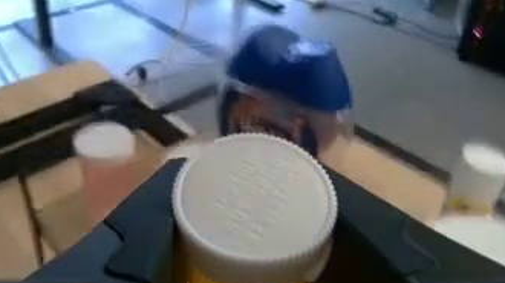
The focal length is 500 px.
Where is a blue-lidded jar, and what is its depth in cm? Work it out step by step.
Position in the image: (286, 97)
Endpoints: (227, 74), (352, 103)
Apparent size = sqrt((352 - 227)**2 + (103 - 74)**2) = 128 px
Physical size ~ 6.4 cm
Distance from the camera = focal length * physical size / apparent size = 500 * 6.4 / 128 = 25.0 cm
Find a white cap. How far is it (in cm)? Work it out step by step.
Position in the image: (253, 190)
Endpoints: (175, 213), (335, 213)
Apparent size = 335 - 175 = 160 px
Physical size ~ 2.5 cm
Distance from the camera = focal length * physical size / apparent size = 500 * 2.5 / 160 = 7.8 cm
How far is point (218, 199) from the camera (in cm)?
8.0
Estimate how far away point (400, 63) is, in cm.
249.0
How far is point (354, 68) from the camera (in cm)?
245.7
